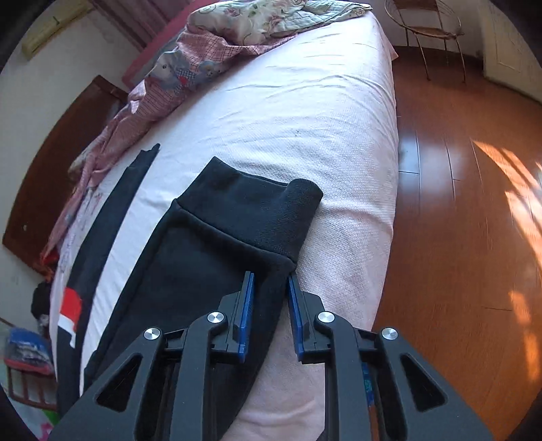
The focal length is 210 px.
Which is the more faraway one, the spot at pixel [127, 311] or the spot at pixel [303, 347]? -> spot at pixel [127, 311]
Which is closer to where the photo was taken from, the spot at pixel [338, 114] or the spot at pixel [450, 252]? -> spot at pixel [338, 114]
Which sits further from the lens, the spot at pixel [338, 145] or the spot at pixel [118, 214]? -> spot at pixel [118, 214]
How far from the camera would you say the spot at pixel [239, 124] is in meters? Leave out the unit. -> 0.223
